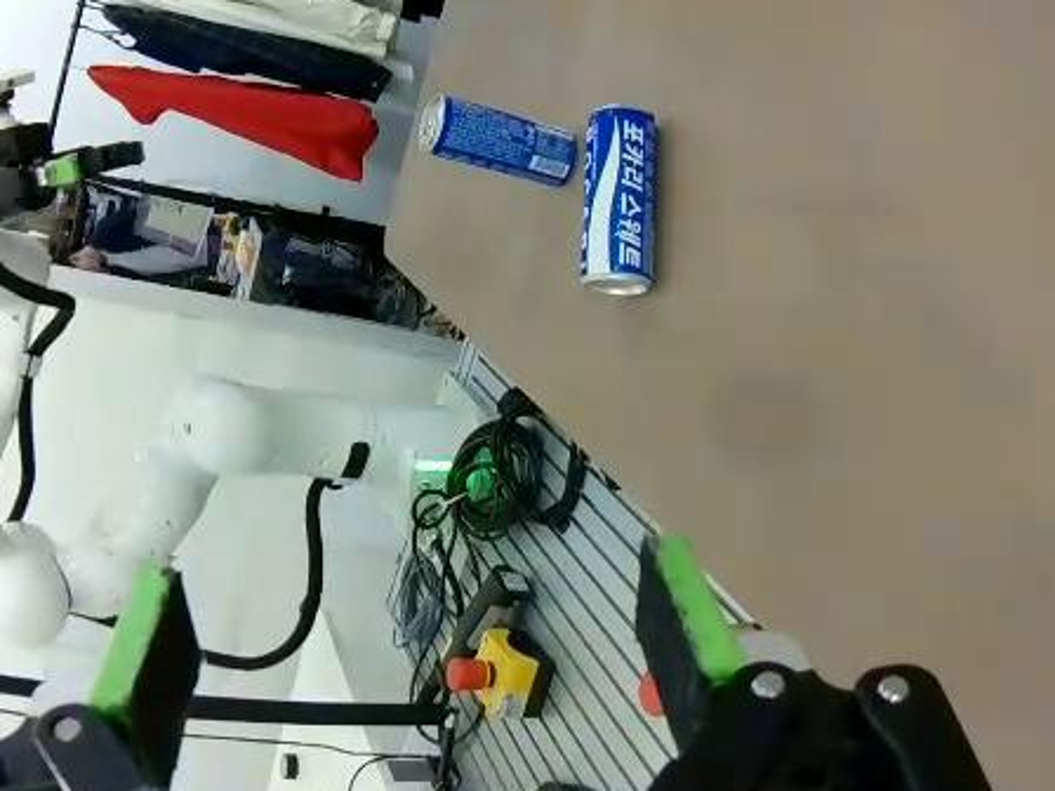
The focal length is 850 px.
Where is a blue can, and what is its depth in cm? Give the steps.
Pixel: (625, 133)
Endpoints: (616, 292), (623, 106)
Span in the image = sqrt((623 - 616)^2 + (292 - 106)^2) = 186 px
Physical span ≈ 13.7 cm
Distance = focal length * physical span / span in the image = 850 * 13.7 / 186 = 62.6 cm
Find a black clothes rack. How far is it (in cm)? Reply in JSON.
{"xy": [316, 222], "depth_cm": 317.6}
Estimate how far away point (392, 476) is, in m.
1.073
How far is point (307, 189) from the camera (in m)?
2.886
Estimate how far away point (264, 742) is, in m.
2.130
